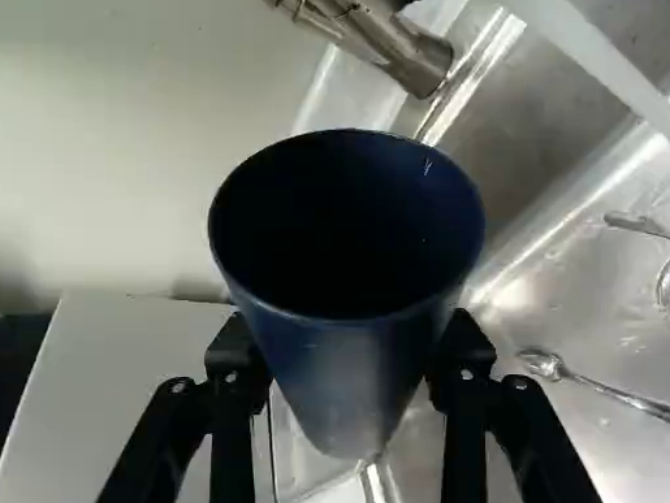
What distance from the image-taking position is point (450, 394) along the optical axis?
117 millimetres

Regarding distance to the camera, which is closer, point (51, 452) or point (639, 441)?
point (639, 441)

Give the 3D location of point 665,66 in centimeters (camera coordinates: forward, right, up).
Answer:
(27.3, 31.8, 17.8)

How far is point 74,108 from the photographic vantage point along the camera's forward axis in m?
0.360

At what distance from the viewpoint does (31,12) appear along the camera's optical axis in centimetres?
29.0

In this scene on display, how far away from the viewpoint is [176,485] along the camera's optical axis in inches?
4.38

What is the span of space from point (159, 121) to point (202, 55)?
0.100 meters

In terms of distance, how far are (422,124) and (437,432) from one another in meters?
0.327

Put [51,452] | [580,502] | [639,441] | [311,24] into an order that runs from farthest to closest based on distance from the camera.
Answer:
[51,452] → [639,441] → [311,24] → [580,502]

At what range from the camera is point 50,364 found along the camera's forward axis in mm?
398

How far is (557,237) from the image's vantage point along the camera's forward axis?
375mm

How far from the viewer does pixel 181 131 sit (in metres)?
0.404

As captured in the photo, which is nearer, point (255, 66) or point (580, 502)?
point (580, 502)

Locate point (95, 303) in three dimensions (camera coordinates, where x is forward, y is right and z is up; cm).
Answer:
(47.1, -35.2, -7.7)

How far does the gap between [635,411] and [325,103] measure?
0.471 metres

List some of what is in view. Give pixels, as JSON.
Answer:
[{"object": "dark blue cup", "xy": [337, 354]}]

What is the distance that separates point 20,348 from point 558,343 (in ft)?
2.203

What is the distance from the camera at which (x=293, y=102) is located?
40.3 centimetres
